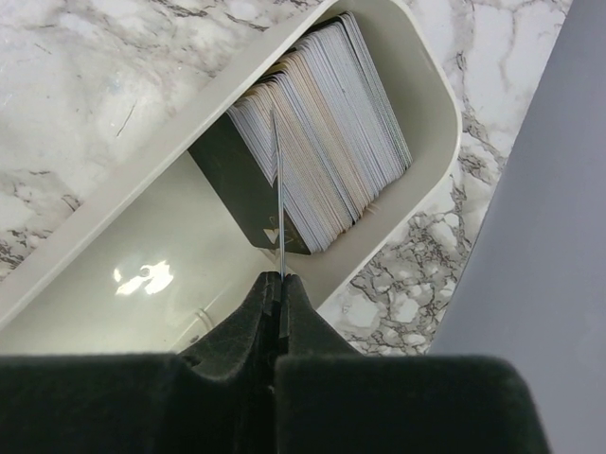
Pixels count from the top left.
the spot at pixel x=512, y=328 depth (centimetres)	33.9
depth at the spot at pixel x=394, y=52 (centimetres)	18.9
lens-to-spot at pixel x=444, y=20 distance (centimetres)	27.3
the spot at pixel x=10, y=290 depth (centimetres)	17.9
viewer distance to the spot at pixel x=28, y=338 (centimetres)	21.4
